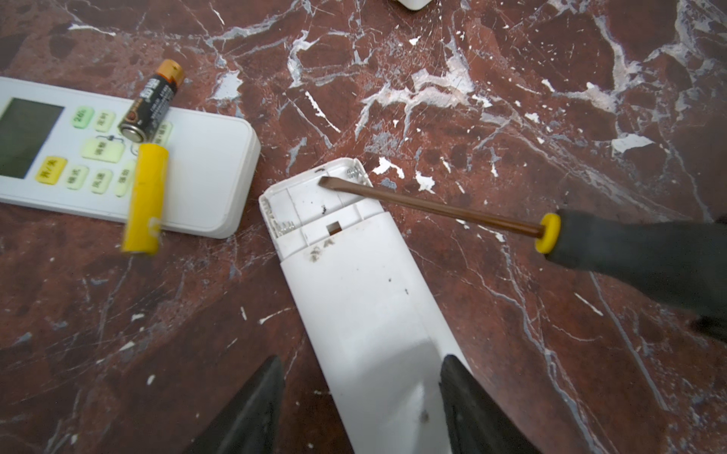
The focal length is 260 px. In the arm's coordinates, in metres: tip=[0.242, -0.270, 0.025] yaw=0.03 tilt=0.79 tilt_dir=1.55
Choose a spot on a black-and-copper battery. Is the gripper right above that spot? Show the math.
Black-and-copper battery: pixel (152, 102)
Spot straight below the gripper: (359, 372)
Offset right in the image ≈ -0.091 m
Offset up in the image ≈ 0.103 m
Image right, in the arm's axes = (cos(yaw), sin(yaw)) = (cos(0.03), sin(0.03)) = (1.000, 0.030)
Image up, in the arm's axes = (-sin(yaw), cos(yaw)) = (-0.030, 1.000)
Move = offset right × image right + offset up × image up = -0.091 × (1.000, 0.030) + 0.103 × (-0.030, 1.000) = (-0.094, 0.100) m
Target = tip + move = (0.242, -0.270) + (-0.094, 0.100) = (0.148, -0.170) m
Distance to move = √((-0.094)² + 0.100²) = 0.137 m
Lined up (within 0.02 m)? 0.137 ≥ 0.02, so no
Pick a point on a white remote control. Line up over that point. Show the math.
White remote control: pixel (365, 294)
Spot straight below the gripper: (359, 372)
Offset right in the image ≈ 0.003 m
Offset up in the image ≈ 0.027 m
Image right, in the arm's axes = (cos(yaw), sin(yaw)) = (cos(0.03), sin(0.03)) = (1.000, 0.030)
Image up, in the arm's axes = (-sin(yaw), cos(yaw)) = (-0.030, 1.000)
Move = offset right × image right + offset up × image up = 0.003 × (1.000, 0.030) + 0.027 × (-0.030, 1.000) = (0.002, 0.027) m
Target = tip + move = (0.242, -0.270) + (0.002, 0.027) = (0.244, -0.243) m
Distance to move = √(0.002² + 0.027²) = 0.027 m
Lined up before moving (within 0.02 m)? 0.027 ≥ 0.02, so no
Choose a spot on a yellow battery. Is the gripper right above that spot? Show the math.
Yellow battery: pixel (143, 197)
Spot straight below the gripper: (359, 372)
Offset right in the image ≈ -0.086 m
Offset up in the image ≈ 0.062 m
Image right, in the arm's axes = (cos(yaw), sin(yaw)) = (cos(0.03), sin(0.03)) = (1.000, 0.030)
Image up, in the arm's axes = (-sin(yaw), cos(yaw)) = (-0.030, 1.000)
Move = offset right × image right + offset up × image up = -0.086 × (1.000, 0.030) + 0.062 × (-0.030, 1.000) = (-0.088, 0.059) m
Target = tip + move = (0.242, -0.270) + (-0.088, 0.059) = (0.154, -0.211) m
Distance to move = √((-0.088)² + 0.059²) = 0.106 m
Lined up (within 0.02 m)? 0.106 ≥ 0.02, so no
